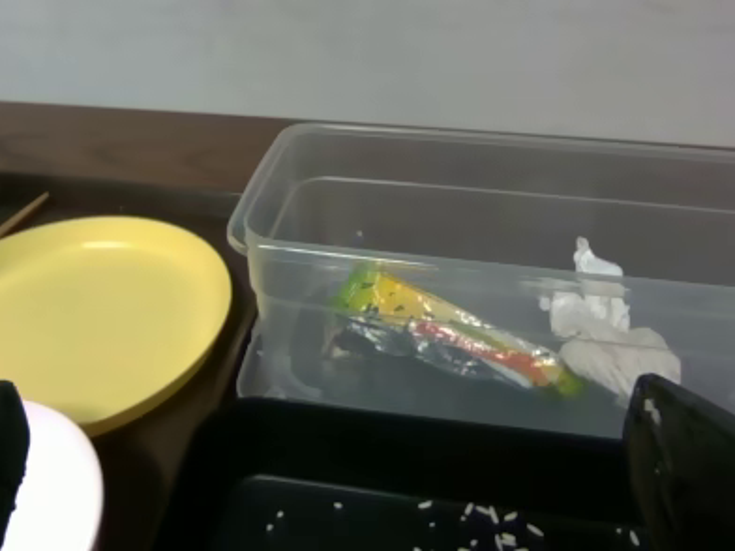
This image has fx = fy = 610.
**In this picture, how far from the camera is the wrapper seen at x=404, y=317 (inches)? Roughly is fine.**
Approximately 11 in

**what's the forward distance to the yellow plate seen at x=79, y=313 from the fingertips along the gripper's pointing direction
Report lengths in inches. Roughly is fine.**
Approximately 9 in

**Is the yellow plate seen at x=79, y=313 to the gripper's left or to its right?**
Left

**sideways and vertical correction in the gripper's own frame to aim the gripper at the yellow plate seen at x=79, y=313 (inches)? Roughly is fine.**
6 in to the left and 5 in down

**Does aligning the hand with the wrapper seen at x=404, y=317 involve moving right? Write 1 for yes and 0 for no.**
1

